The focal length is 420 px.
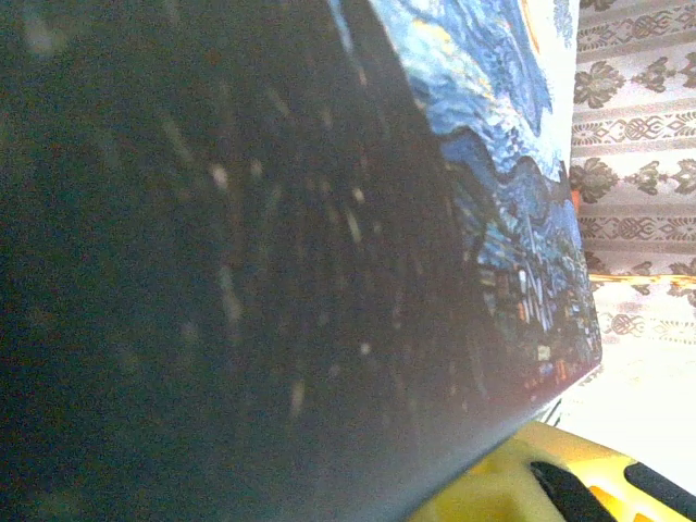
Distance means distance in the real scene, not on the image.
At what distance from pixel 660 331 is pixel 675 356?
0.120 ft

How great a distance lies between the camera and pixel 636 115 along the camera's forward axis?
59.7 centimetres

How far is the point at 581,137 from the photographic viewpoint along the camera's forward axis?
0.640 m

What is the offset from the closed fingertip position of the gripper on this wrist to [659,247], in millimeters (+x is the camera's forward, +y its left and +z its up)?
(486, -424, 54)

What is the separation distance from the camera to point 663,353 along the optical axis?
0.581 meters

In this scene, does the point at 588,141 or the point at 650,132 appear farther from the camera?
the point at 588,141

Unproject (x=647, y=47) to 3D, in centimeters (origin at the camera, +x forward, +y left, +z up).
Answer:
(58.8, -41.5, 30.1)

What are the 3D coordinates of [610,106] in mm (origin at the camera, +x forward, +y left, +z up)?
(616, -380, 229)

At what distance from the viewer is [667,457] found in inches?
22.91

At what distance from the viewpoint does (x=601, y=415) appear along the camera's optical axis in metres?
0.628

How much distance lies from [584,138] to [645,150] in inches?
3.24

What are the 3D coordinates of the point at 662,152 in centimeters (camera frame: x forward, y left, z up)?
(57.9, -43.0, 15.0)

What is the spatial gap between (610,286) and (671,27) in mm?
362

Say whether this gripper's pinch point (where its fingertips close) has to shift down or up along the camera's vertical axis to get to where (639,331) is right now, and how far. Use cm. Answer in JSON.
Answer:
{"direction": "down", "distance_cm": 6.4}

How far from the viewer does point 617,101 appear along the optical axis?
2.005 ft

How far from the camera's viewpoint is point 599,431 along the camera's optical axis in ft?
2.068

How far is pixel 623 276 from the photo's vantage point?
602 mm

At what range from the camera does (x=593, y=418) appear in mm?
635

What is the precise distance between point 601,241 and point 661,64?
0.831 feet

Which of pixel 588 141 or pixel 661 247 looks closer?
pixel 661 247

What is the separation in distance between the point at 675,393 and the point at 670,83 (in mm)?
424

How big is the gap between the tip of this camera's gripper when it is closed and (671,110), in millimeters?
692

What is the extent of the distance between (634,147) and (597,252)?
0.157m
